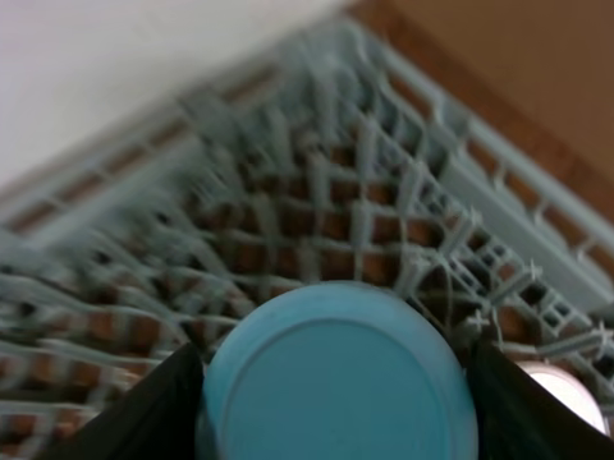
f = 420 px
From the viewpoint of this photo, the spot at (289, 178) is 16 inches away.
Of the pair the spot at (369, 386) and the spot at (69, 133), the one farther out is the spot at (69, 133).
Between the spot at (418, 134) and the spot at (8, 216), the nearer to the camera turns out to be the spot at (8, 216).
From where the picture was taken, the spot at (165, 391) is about 3 inches away.
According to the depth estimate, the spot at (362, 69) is 15 inches from the camera.
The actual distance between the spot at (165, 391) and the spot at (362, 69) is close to 14 inches.
